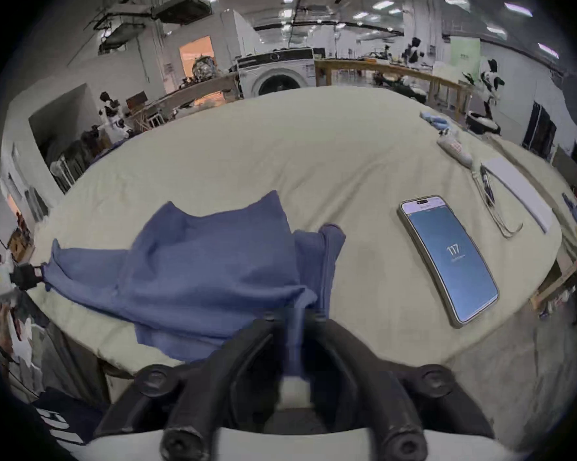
camera-to-spot at [293, 192] distance	24 cm.
depth at the spot at [431, 171]	23 cm.
farther one between the spot at [311, 108] and the spot at [273, 87]	The spot at [273, 87].
measured depth of the spot at [350, 288]	15 cm.
the spot at [428, 96] observed depth	257 cm.
depth to the spot at [377, 94]	67 cm.
